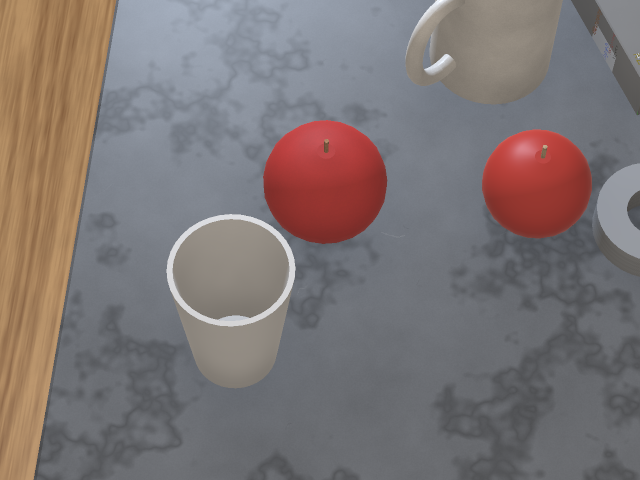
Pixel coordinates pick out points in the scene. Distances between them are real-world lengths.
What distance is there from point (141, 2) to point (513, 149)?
0.867 ft

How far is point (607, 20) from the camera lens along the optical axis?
3.561ft

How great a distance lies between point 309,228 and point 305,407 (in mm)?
98

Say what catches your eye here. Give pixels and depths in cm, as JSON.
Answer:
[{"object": "mug", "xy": [485, 47], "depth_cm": 104.3}]

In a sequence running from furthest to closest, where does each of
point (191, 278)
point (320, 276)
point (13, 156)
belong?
1. point (13, 156)
2. point (320, 276)
3. point (191, 278)

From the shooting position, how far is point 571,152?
3.318 ft

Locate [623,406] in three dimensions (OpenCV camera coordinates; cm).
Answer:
(16.5, 9.1, 99.2)

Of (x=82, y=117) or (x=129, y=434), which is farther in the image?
(x=82, y=117)

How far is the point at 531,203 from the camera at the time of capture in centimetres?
100.1

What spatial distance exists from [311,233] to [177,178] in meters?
0.10

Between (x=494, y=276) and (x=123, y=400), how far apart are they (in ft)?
0.72

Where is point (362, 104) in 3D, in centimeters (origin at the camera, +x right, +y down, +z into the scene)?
(2.5, -8.1, 108.9)

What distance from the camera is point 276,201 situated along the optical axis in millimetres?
1005

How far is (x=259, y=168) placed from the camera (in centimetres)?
106.5

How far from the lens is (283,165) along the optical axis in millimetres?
999

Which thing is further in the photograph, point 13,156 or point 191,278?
point 13,156

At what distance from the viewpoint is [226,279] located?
3.225 feet

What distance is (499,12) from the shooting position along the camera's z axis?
39.90 inches
